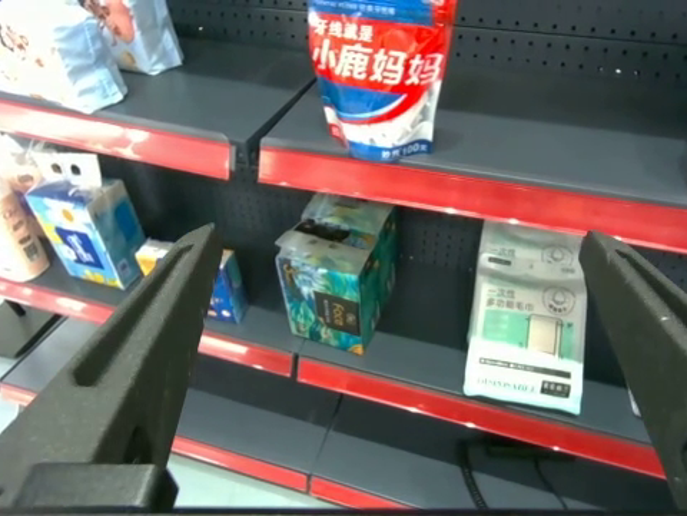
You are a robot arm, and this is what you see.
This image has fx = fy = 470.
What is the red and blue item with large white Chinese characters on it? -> It is a plastic pouch of packaged goods, apparently dental floss picks.
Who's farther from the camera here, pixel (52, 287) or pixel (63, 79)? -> Pixel (52, 287).
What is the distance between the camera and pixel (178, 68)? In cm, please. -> 67.6cm.
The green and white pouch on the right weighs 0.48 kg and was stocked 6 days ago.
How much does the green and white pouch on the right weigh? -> 0.48 kg
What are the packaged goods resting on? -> Dark grey shelves with red edges
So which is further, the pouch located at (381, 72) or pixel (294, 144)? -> Pixel (294, 144).
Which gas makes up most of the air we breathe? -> Nitrogen makes up most of the air, at about 78 percent.
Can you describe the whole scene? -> A robot gripper's two dark jaws reach toward a store-style display of dark grey shelves with shiny red front edges. Packaged goods such as boxes and pouches sit on the upper and middle shelves. The lowest shelf in view holds no packages, only some dark cable.
